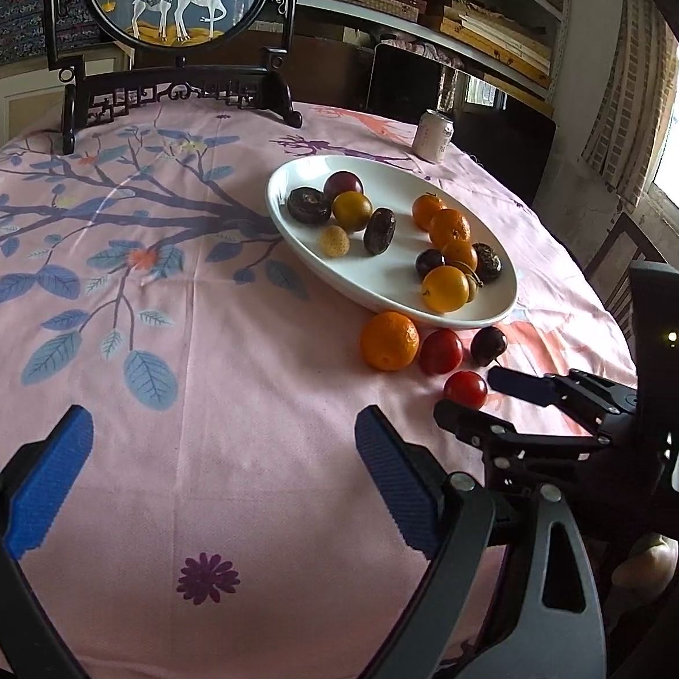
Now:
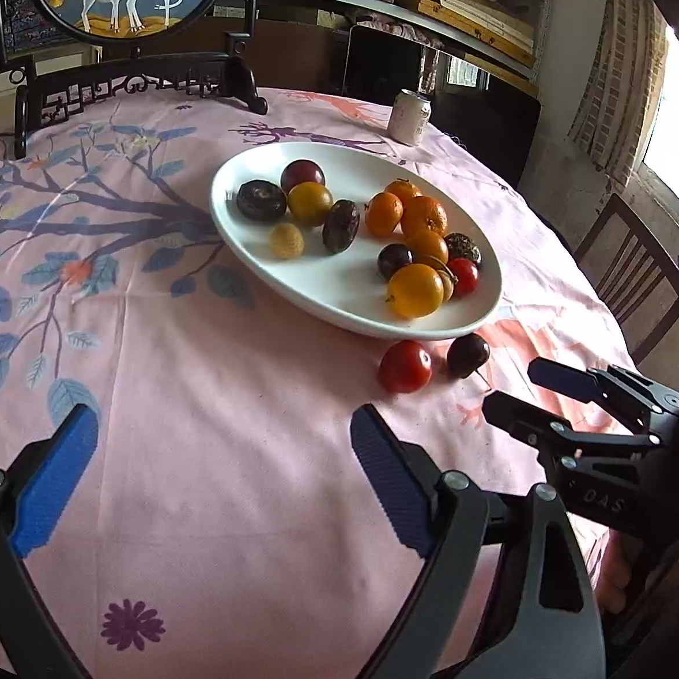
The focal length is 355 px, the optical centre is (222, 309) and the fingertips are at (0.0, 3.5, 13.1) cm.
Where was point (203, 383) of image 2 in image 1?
[269, 358]
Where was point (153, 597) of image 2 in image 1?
[229, 550]
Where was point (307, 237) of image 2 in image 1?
[350, 239]
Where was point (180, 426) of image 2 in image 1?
[250, 395]
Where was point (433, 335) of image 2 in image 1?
[462, 324]
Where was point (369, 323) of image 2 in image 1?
[412, 311]
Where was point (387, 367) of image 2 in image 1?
[425, 352]
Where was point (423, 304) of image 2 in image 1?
[452, 300]
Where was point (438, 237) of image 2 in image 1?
[467, 245]
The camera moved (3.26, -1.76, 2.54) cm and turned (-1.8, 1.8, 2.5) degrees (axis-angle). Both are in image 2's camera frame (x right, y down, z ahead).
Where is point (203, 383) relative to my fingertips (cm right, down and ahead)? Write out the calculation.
Match in image 1: (269, 358)
Lens distortion: small
With the camera's turn undone = (269, 358) rotated by (1.8, -1.8, -2.5) degrees = (259, 345)
Shift in x = 259 − 203 = 56 px
Pixels from centre = 259 − 222 = 37 px
Depth = (focal length × move right − pixels from centre × move ahead) / shift = (355 × 3.26 − 37 × 2.54) / 56 = (1157.3 − 93.98) / 56 = 1063.32 / 56 = 19.0 cm
Right of the camera = (x − centre x) × depth / focal length = (203 − 222) × 19.0 / 355 = -1.0 cm
Down from the camera = (y − centre y) × depth / focal length = (383 − 309) × 19.0 / 355 = 4.0 cm
From the fingertips = (right, down, depth) − fingertips = (-1.0, 4.0, 19.0) − (0.0, 3.5, 13.1) = (-1.0, 0.5, 5.9) cm
Is that point where the fingertips would close? no
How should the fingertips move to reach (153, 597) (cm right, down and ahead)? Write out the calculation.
Match in image 1: (229, 550)
Lens distortion: too large to triangulate
Depth by eye ≈ 11.1 cm
Right of the camera ≈ -2.9 cm
Down from the camera ≈ 12.2 cm
From the fingertips = (right, down, depth) − fingertips = (-2.9, 12.2, 11.1) − (0.0, 3.5, 13.1) = (-2.9, 8.7, -2.0) cm
Is that point where the fingertips would close? no
